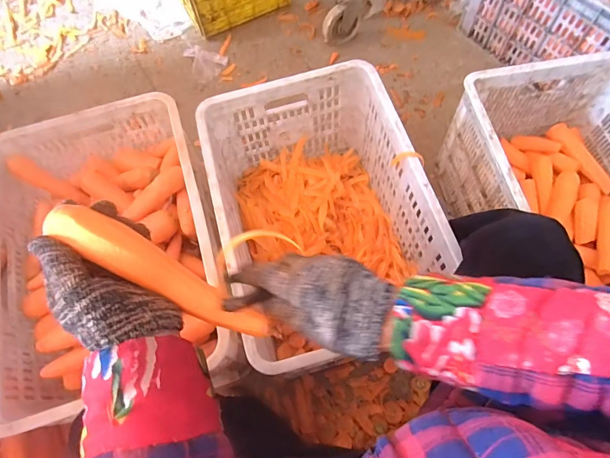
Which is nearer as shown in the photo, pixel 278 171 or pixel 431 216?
pixel 431 216

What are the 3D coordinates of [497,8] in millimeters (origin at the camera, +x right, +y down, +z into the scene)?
(507, -577, 1026)

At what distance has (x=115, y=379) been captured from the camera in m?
0.258

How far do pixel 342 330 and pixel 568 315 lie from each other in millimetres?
155

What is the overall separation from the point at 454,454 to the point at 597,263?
0.771 m

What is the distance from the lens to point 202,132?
721mm

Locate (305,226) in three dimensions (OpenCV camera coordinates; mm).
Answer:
(1, -5, 825)

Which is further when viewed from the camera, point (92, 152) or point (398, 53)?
point (398, 53)

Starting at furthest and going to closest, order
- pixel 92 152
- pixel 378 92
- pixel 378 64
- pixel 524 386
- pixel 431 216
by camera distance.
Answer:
pixel 378 64
pixel 92 152
pixel 378 92
pixel 431 216
pixel 524 386

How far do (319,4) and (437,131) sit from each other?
581mm

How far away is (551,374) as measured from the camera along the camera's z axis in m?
0.248

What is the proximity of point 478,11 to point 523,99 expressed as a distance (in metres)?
0.401

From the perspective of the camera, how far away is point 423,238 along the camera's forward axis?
0.695m

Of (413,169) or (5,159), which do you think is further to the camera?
(5,159)

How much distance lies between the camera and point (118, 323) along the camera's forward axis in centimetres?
27.3

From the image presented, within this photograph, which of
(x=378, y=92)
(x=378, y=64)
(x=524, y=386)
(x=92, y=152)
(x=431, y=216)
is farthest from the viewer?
(x=378, y=64)

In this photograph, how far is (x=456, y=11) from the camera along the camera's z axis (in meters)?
1.195

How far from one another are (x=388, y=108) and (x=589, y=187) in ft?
1.684

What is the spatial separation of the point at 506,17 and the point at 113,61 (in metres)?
1.125

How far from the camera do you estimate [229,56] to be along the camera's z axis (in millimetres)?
1176

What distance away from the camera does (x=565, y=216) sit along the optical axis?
0.826 m

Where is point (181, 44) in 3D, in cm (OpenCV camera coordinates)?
(-37.5, -56.0, 119.9)

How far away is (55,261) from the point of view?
0.282 meters
